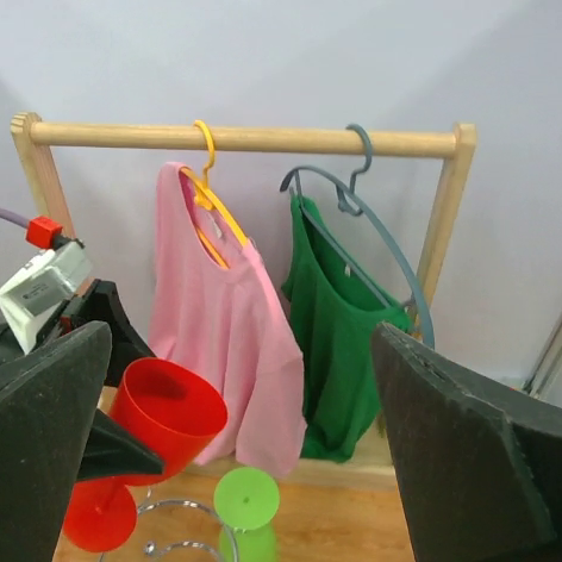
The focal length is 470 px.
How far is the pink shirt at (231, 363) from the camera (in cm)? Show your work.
Actual span ~ 47.3 cm
Edges: (158, 181), (276, 475)
Span in pixels = sqrt((276 - 158)**2 + (475 - 181)**2) = 317 px
Distance = focal length * actual span / span in pixels = 470 * 47.3 / 317 = 70.1 cm
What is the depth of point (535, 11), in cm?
57.5
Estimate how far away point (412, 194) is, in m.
0.752
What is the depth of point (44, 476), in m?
0.105
